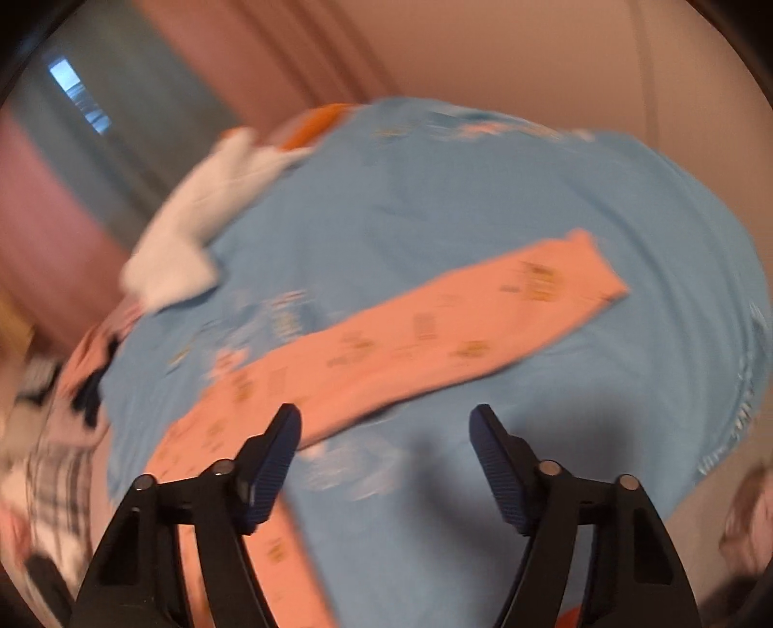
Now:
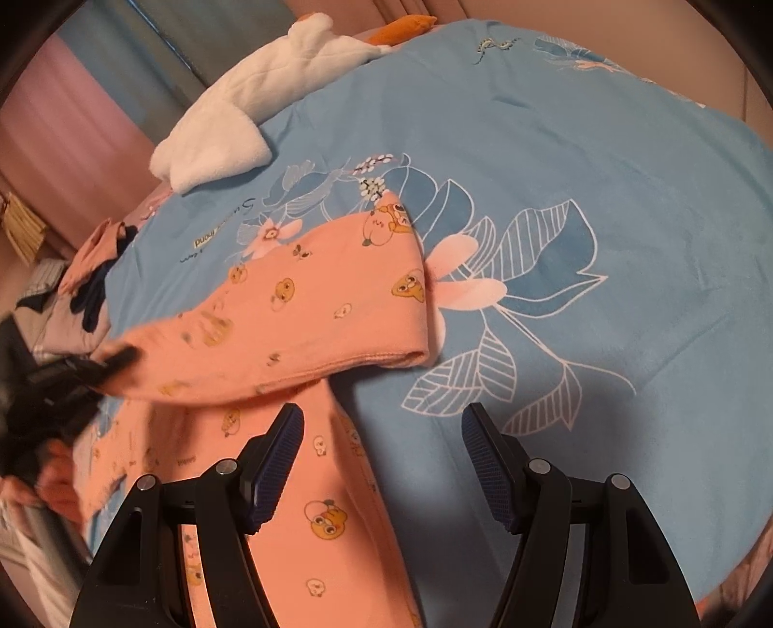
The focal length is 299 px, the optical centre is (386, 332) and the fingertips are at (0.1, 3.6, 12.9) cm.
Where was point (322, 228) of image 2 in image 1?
[261, 359]
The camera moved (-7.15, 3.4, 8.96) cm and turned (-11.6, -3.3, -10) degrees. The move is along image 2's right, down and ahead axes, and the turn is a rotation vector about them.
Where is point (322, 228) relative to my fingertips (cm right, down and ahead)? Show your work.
Match in image 1: (261, 359)
Lens distortion: too large to triangulate
Depth by eye ≈ 24.7 cm
Right of the camera ≈ -5.6 cm
Down from the camera ≈ -9.1 cm
Offset = (right, down, depth) - fingertips = (-5.6, -9.1, 24.7) - (0.1, 3.6, 12.9) = (-5.7, -12.7, 11.8) cm
Would the fingertips close on that exact spot? no
